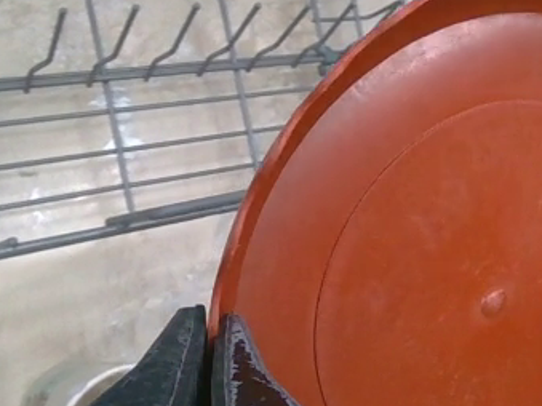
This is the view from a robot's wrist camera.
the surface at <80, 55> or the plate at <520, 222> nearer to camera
the plate at <520, 222>

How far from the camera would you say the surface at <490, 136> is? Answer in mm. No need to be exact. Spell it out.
one hundred seventy-two millimetres

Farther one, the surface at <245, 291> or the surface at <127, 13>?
the surface at <127, 13>

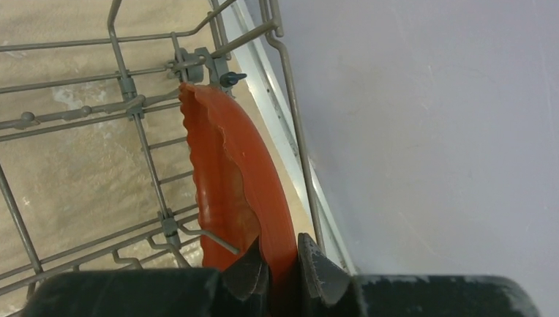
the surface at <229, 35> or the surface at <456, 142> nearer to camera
the surface at <456, 142>

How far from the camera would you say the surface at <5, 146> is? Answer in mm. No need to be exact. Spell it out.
two hundred thirty-eight millimetres

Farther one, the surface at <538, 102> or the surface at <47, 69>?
the surface at <47, 69>

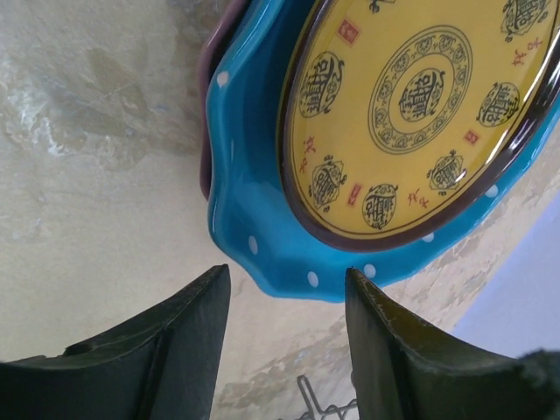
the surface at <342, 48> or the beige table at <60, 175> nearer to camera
the surface at <342, 48>

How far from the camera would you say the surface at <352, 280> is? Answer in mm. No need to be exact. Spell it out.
one hundred twenty-five millimetres

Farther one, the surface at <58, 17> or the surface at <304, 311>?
the surface at <304, 311>

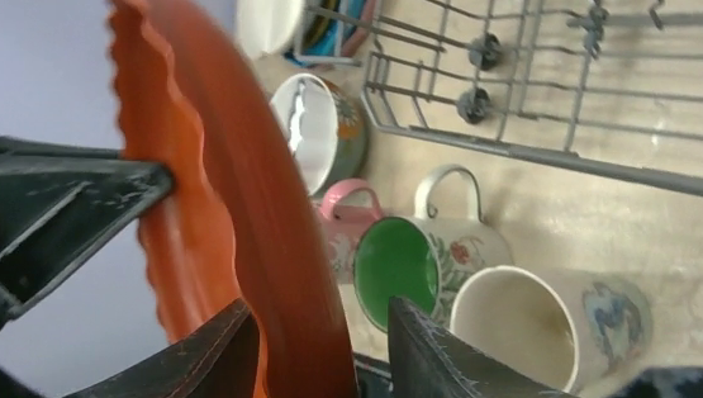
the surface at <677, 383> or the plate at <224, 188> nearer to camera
the surface at <677, 383>

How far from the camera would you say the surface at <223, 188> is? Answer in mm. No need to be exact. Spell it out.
one hundred eighteen millimetres

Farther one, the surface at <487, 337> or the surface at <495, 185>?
the surface at <495, 185>

